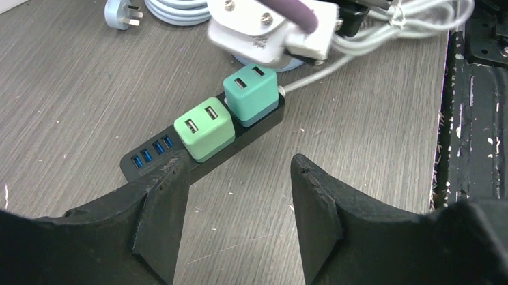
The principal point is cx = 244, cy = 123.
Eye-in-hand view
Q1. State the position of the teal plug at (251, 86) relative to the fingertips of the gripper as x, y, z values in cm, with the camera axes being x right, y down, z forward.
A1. (0.8, -4.5, 7.0)

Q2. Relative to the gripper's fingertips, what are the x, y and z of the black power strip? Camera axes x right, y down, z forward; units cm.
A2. (-9.1, 1.6, 10.6)

